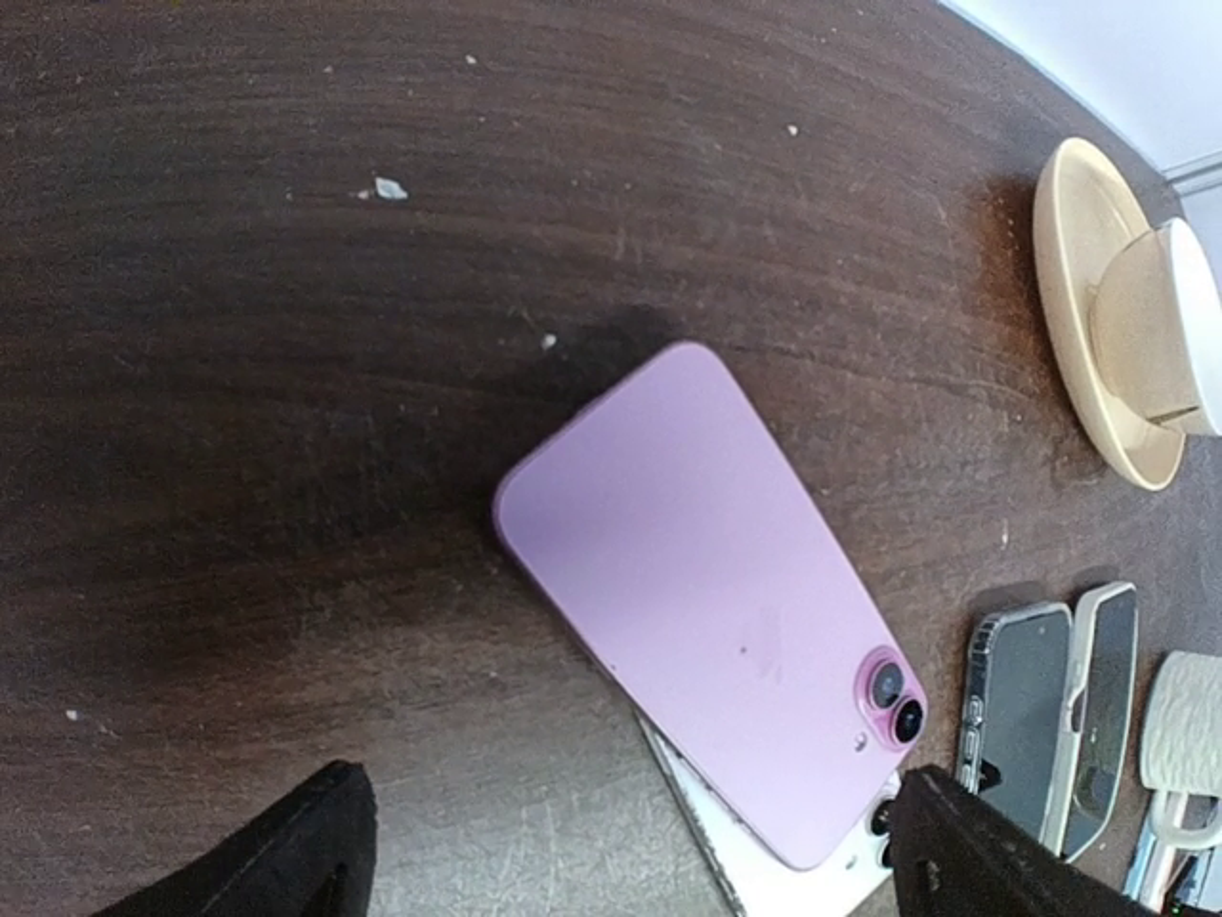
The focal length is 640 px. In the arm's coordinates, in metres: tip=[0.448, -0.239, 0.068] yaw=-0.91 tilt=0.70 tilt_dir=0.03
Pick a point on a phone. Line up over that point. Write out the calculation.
Phone: at (663, 524)
Where the gripper would land: (528, 727)
Gap right in the picture ~ 0.026 m
Gap up in the picture ~ 0.048 m
Picture right, in the arm's axes = (cos(yaw), sin(yaw)) = (cos(-0.91), sin(-0.91)) = (0.614, -0.790)
Picture up, in the arm's axes = (-sin(yaw), cos(yaw)) = (0.790, 0.614)
Move = gap right * picture right + gap up * picture up = 0.026 * (0.614, -0.790) + 0.048 * (0.790, 0.614) = (0.054, 0.009) m
New position = tip + move = (0.448, -0.239) + (0.054, 0.009) = (0.502, -0.230) m
Length of the move = sqrt(0.054**2 + 0.009**2) = 0.055 m
Lined up already (within 0.02 m)? 0.055 >= 0.02, so no
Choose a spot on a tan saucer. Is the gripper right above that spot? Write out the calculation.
Tan saucer: at (1089, 214)
Where the gripper would land: (528, 727)
Gap right in the picture ~ 0.315 m
Gap up in the picture ~ 0.230 m
Picture right, in the arm's axes = (cos(yaw), sin(yaw)) = (cos(-0.91), sin(-0.91)) = (0.614, -0.790)
Picture up, in the arm's axes = (-sin(yaw), cos(yaw)) = (0.790, 0.614)
Move = gap right * picture right + gap up * picture up = 0.315 * (0.614, -0.790) + 0.230 * (0.790, 0.614) = (0.375, -0.108) m
New position = tip + move = (0.448, -0.239) + (0.375, -0.108) = (0.823, -0.347) m
Length of the move = sqrt(0.375**2 + (-0.108)**2) = 0.390 m
Lined up (within 0.02 m)? 0.390 >= 0.02, so no
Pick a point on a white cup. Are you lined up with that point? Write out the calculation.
White cup: at (1156, 314)
Where the gripper would land: (528, 727)
Gap right in the picture ~ 0.268 m
Gap up in the picture ~ 0.145 m
Picture right, in the arm's axes = (cos(yaw), sin(yaw)) = (cos(-0.91), sin(-0.91)) = (0.614, -0.790)
Picture up, in the arm's axes = (-sin(yaw), cos(yaw)) = (0.790, 0.614)
Move = gap right * picture right + gap up * picture up = 0.268 * (0.614, -0.790) + 0.145 * (0.790, 0.614) = (0.279, -0.123) m
New position = tip + move = (0.448, -0.239) + (0.279, -0.123) = (0.727, -0.362) m
Length of the move = sqrt(0.279**2 + (-0.123)**2) = 0.305 m
Lined up (within 0.02 m)? 0.305 >= 0.02, so no
